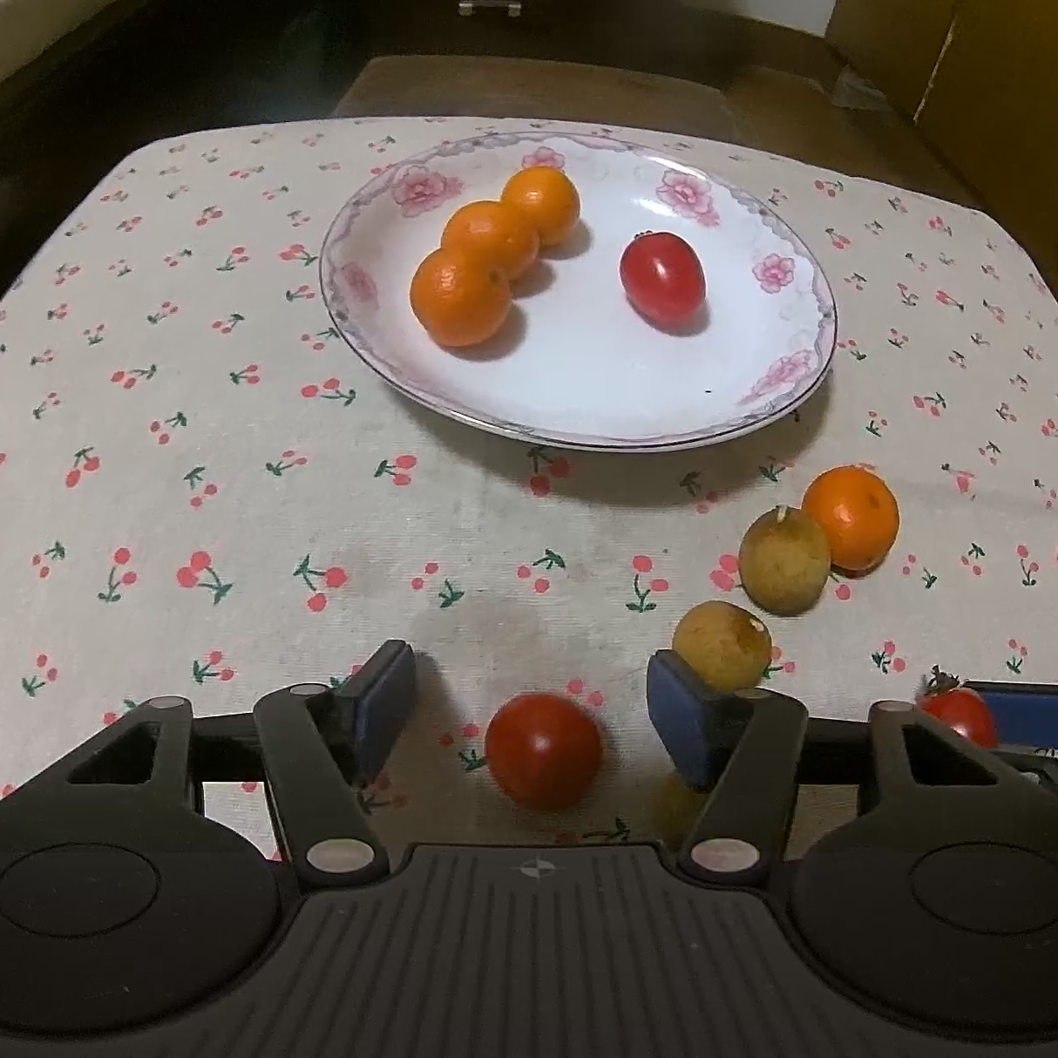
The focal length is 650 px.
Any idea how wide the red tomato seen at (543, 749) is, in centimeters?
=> It measures about 2.9 cm.
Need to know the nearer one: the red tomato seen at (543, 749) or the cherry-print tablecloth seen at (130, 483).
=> It's the red tomato.
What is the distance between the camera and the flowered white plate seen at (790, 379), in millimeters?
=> Depth: 196 mm.
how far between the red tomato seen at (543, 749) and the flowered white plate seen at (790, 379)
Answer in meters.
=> That's roughly 0.137 m.
